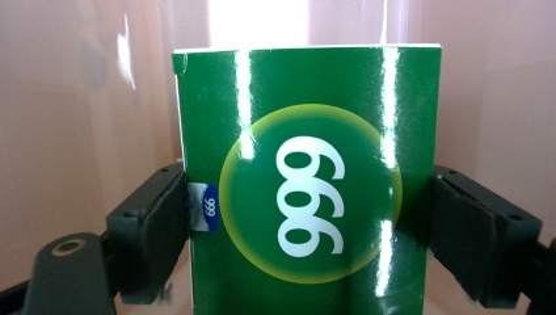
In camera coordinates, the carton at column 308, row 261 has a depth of 0.081 meters.
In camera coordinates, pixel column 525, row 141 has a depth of 0.180 meters.
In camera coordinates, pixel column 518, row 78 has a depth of 0.173 meters.
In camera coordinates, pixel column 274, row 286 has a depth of 0.082 meters.
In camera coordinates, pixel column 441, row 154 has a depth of 0.182 meters.
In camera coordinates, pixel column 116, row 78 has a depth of 0.174 meters.
